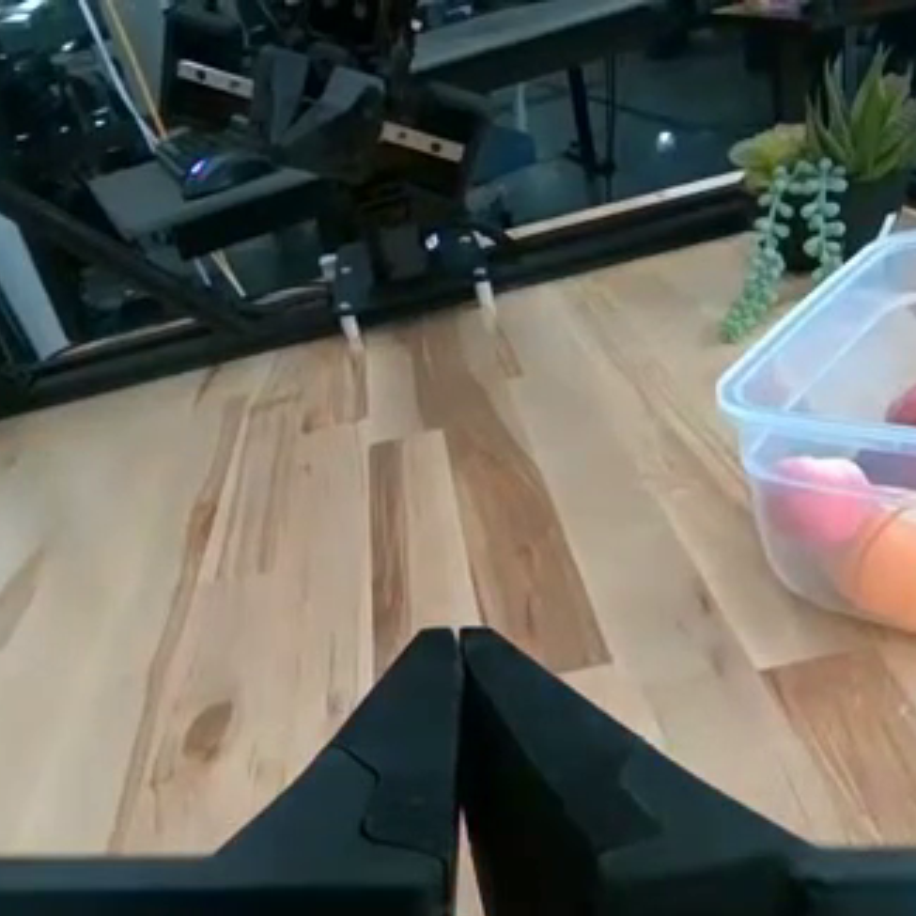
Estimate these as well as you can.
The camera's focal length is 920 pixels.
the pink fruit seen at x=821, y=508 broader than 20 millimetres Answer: yes
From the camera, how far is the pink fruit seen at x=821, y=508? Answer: 0.290 metres
